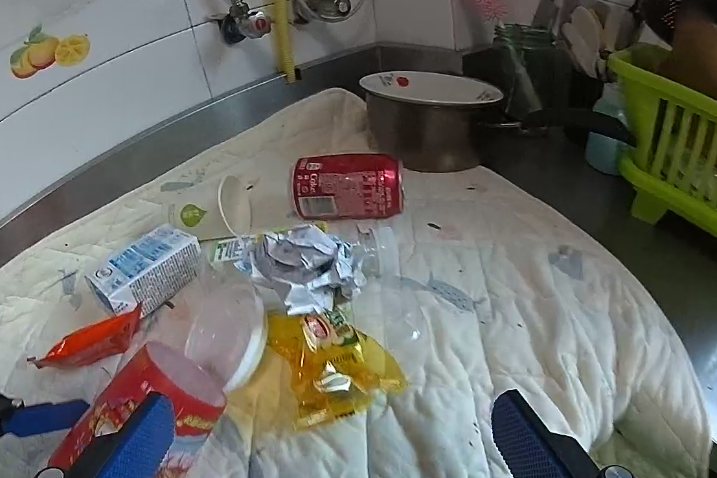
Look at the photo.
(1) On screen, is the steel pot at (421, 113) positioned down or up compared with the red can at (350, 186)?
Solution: Up.
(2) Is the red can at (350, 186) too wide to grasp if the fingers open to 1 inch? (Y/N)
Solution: Y.
